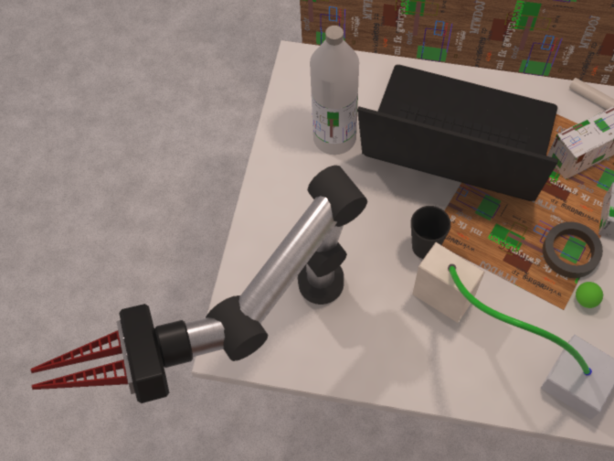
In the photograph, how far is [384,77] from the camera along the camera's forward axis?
5.468ft

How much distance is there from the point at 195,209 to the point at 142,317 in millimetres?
1336

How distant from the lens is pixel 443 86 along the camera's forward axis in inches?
64.35

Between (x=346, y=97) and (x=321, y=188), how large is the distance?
0.992 ft

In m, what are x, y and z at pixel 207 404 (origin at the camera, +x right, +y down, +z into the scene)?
(-0.272, 0.478, 2.172)

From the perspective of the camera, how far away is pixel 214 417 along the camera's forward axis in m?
2.155

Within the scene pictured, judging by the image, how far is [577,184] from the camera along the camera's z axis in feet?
5.020

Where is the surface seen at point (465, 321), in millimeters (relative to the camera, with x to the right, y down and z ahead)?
(286, 164, 1409)

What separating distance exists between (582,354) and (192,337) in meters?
0.663

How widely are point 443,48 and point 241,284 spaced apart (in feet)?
2.950

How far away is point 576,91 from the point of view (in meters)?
1.624

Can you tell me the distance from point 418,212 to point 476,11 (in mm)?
686

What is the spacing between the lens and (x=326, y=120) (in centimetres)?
148.0

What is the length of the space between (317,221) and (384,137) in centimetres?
34.5

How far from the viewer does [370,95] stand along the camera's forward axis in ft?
5.399

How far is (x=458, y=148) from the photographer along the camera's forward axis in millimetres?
1379

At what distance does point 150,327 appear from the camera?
44.05 inches

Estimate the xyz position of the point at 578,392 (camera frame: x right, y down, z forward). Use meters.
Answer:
(0.449, 0.268, 1.287)
